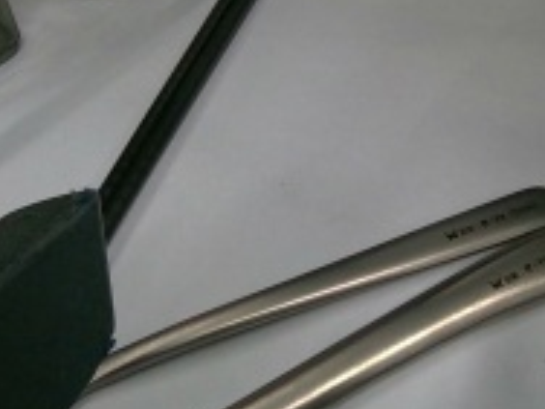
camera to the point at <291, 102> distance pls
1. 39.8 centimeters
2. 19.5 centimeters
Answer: 2. 19.5 centimeters
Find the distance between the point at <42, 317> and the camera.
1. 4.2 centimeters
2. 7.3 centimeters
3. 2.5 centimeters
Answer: 2. 7.3 centimeters
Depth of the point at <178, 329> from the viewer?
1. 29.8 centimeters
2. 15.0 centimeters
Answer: 2. 15.0 centimeters
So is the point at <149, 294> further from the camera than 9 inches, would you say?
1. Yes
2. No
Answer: 2. No
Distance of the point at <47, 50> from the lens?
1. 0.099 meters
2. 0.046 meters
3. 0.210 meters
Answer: 3. 0.210 meters
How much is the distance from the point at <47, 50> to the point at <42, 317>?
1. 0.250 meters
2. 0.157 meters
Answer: 2. 0.157 meters
